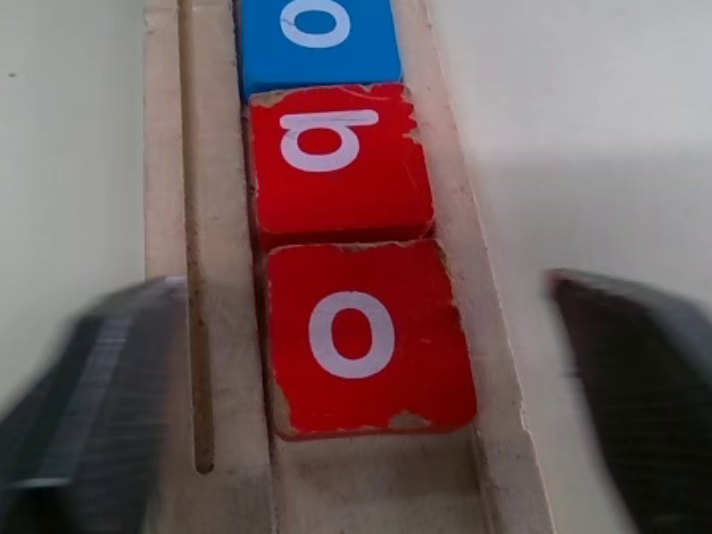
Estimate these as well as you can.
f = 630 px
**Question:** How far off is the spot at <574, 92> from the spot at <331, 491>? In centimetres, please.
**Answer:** roughly 9.5 cm

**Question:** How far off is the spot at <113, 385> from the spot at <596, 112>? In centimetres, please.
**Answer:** roughly 11.1 cm

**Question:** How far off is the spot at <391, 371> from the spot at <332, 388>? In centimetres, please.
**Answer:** roughly 0.9 cm

